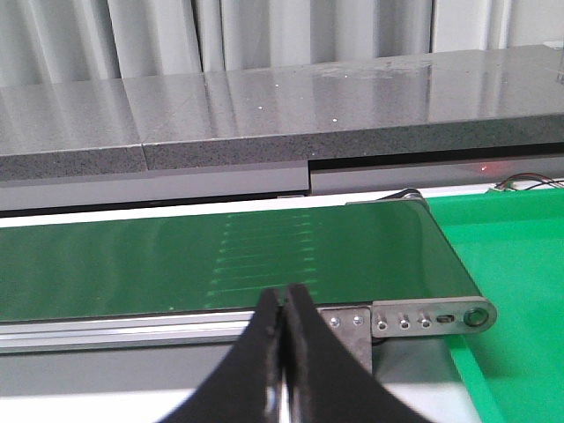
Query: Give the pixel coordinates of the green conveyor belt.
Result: (220, 256)
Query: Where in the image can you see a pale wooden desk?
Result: This photo doesn't show any pale wooden desk.
